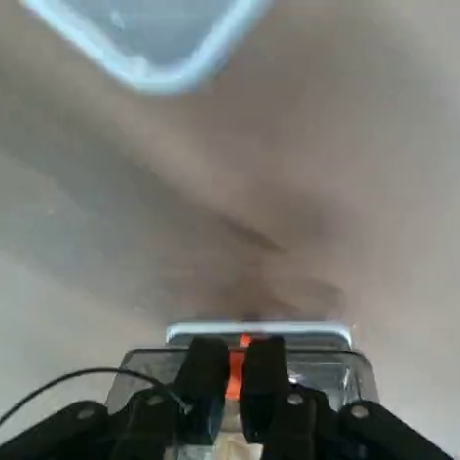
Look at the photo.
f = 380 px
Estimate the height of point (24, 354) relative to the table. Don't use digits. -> zero centimetres
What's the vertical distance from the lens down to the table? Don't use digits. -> seventeen centimetres
